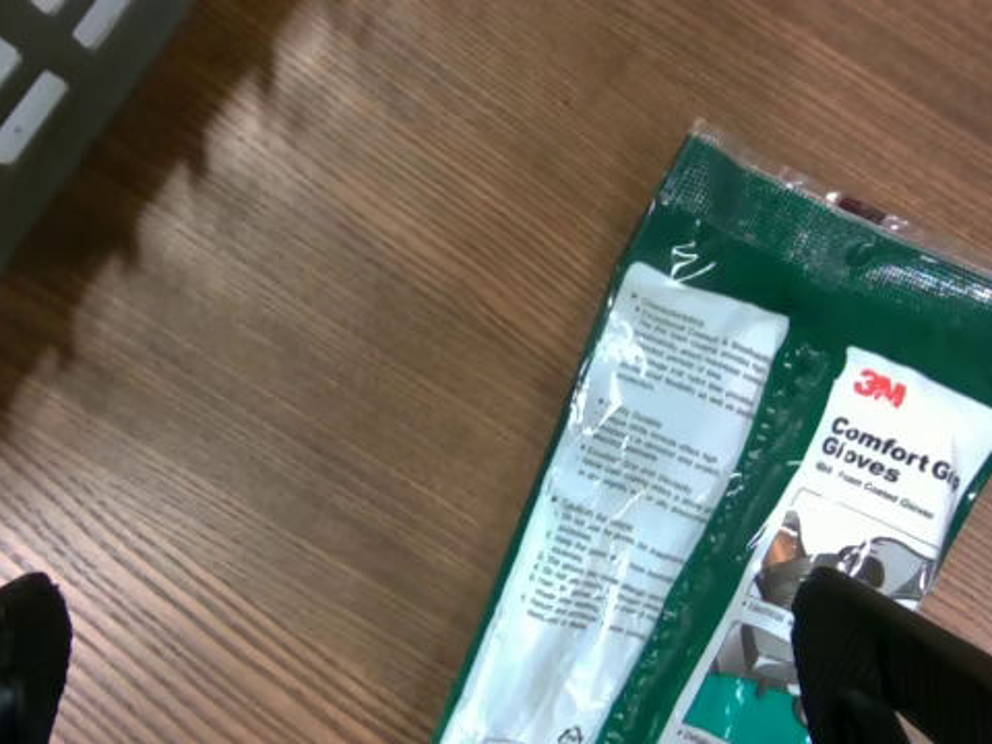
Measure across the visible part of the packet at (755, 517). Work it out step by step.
Physical size ≈ 12.6 cm
Endpoints: (559, 428), (924, 594)
Apparent size = √((924 − 559)² + (594 − 428)²) = 401 px
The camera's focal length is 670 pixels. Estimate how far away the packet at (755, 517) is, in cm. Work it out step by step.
Depth = focal length × physical size ÷ apparent size = 670 × 12.6 ÷ 401 = 21.1 cm
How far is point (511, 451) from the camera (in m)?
0.222
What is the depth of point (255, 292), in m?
0.219
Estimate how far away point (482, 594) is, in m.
0.224
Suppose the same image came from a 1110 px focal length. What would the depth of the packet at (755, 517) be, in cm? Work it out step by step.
Depth = focal length × physical size ÷ apparent size = 1110 × 12.6 ÷ 401 = 34.9 cm
